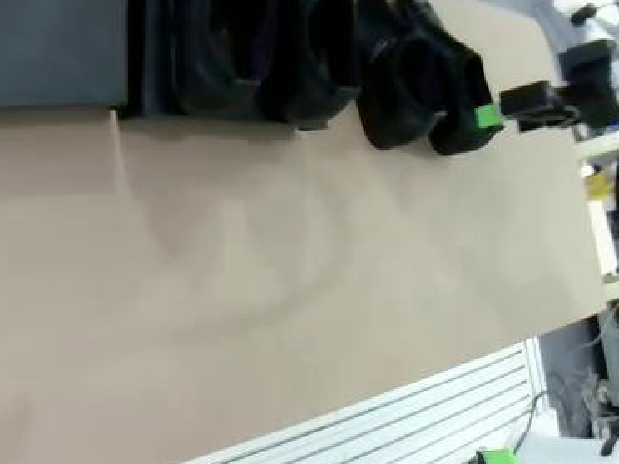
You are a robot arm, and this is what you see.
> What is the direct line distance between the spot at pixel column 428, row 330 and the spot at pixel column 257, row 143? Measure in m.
0.329 meters
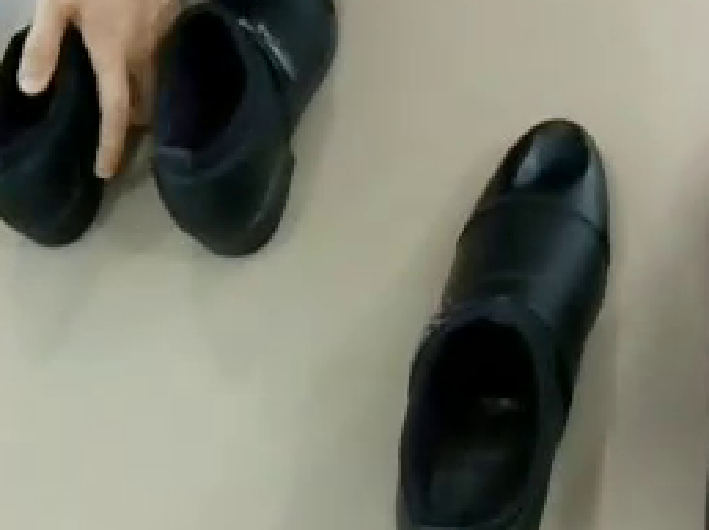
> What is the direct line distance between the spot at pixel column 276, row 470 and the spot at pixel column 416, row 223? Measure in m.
0.170 meters
